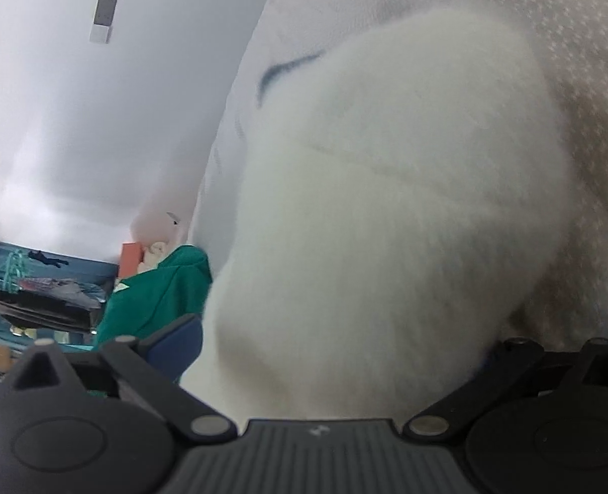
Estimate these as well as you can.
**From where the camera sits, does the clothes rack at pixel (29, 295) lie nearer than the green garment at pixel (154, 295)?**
no

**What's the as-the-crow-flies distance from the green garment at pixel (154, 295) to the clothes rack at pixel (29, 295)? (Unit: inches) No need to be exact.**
Around 57 in.

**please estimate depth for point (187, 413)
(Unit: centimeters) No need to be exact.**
Depth: 6 cm.

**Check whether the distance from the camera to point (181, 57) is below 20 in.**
no

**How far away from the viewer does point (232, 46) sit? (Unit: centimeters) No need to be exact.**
That's 141 cm.

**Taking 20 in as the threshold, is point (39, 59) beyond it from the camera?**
yes

